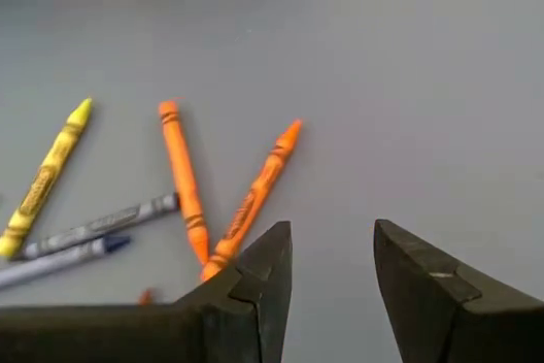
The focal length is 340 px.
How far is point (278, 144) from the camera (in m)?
0.173
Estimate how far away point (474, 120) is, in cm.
17.7
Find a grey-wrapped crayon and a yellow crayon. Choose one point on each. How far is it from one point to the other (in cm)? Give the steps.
Grey-wrapped crayon: pixel (100, 221), depth: about 17.2 cm
Yellow crayon: pixel (43, 178), depth: about 17.8 cm
Gap in the image plane: about 4.0 cm
Depth gap = 17.8 - 17.2 = 0.6 cm
Total distance = sqrt(gap in the image plane^2 + depth gap^2) = sqrt(4.0^2 + 0.6^2) = 4.0 cm
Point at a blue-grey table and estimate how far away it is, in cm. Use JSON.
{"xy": [466, 114], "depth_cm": 17.8}
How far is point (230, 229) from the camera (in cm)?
16.3
